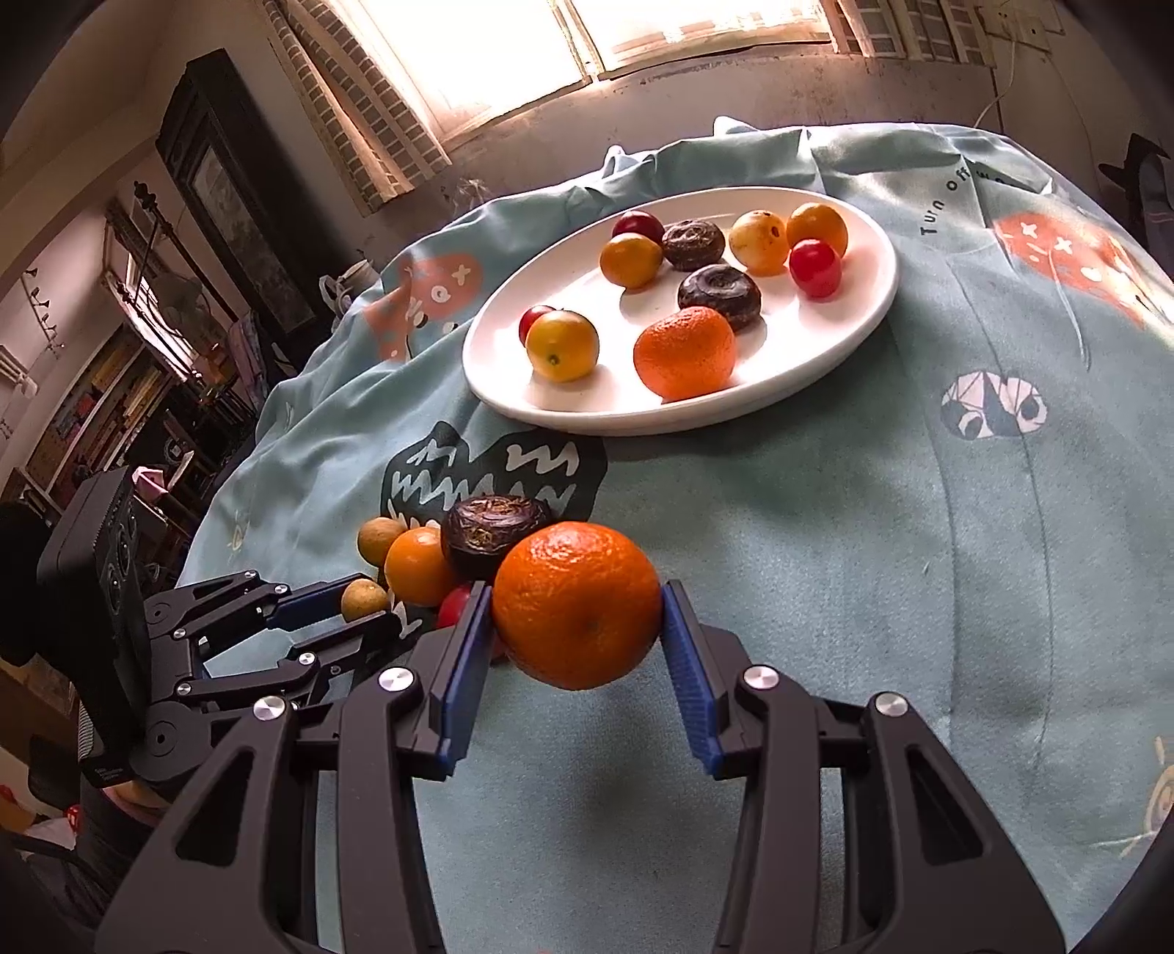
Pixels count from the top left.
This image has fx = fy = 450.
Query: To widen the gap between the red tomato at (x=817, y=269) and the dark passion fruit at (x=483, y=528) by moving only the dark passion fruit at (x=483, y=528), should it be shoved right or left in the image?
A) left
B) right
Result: A
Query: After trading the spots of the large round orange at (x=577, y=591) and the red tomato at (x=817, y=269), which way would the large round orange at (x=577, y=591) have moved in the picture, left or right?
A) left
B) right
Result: B
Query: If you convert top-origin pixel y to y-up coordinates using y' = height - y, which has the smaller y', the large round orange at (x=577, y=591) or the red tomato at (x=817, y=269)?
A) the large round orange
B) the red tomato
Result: A
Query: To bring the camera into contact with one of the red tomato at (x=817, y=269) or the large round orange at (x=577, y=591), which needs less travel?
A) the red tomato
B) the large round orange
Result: B
